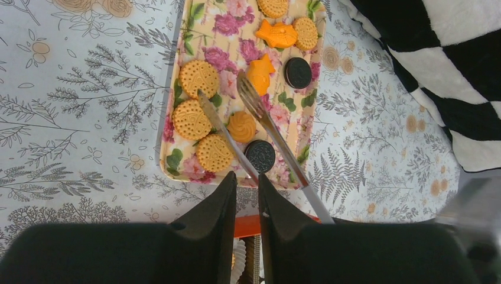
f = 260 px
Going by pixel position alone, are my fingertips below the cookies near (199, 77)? Yes.
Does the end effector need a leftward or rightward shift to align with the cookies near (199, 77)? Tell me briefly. Left, as far as I can tell.
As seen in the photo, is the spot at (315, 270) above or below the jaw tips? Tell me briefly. The spot at (315, 270) appears below the jaw tips in the photo.
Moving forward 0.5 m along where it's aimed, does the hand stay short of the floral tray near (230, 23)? No
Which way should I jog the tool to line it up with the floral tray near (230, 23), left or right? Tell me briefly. Looks like left.
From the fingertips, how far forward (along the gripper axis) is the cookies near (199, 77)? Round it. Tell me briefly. Roughly 0.18 m.
